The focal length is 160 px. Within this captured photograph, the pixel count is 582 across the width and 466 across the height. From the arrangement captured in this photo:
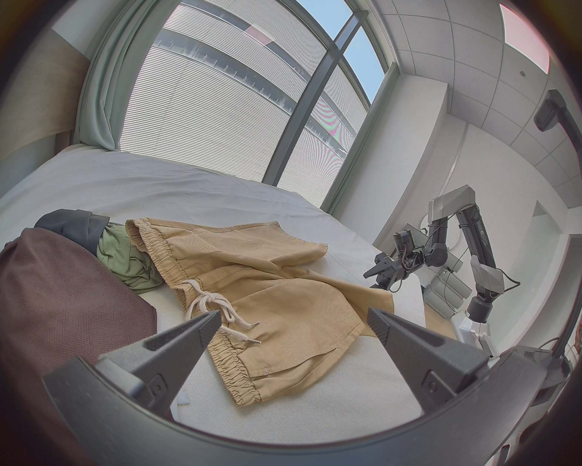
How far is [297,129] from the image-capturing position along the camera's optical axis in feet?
4.227

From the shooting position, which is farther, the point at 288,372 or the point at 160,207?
the point at 160,207

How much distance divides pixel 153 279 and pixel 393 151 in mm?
2439

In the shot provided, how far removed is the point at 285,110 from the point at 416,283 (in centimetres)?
174.7

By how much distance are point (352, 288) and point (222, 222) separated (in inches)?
15.17

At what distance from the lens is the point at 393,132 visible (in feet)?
5.354

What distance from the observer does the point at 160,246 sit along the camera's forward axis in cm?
17.2

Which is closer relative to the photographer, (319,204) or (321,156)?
(321,156)

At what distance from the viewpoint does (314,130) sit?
57.68 inches

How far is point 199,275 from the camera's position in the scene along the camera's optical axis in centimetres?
19.5

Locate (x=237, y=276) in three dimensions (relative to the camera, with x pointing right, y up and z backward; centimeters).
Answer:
(-8.3, -6.6, -23.4)

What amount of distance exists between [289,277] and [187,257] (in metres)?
0.224

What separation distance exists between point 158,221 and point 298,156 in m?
1.553

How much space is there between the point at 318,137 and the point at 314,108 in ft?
1.055

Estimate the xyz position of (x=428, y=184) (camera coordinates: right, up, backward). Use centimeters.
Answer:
(217.7, 77.4, -191.5)

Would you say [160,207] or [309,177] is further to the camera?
[309,177]

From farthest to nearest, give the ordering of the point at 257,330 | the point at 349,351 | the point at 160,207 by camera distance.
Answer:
the point at 160,207
the point at 349,351
the point at 257,330

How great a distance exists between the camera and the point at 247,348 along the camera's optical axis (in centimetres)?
17.0

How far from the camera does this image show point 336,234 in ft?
2.956

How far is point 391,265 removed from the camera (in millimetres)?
356

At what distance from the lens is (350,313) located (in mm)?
279

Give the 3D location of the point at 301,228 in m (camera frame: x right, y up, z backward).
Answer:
(0.051, 0.025, -0.715)

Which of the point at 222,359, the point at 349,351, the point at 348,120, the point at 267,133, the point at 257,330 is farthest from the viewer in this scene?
the point at 348,120
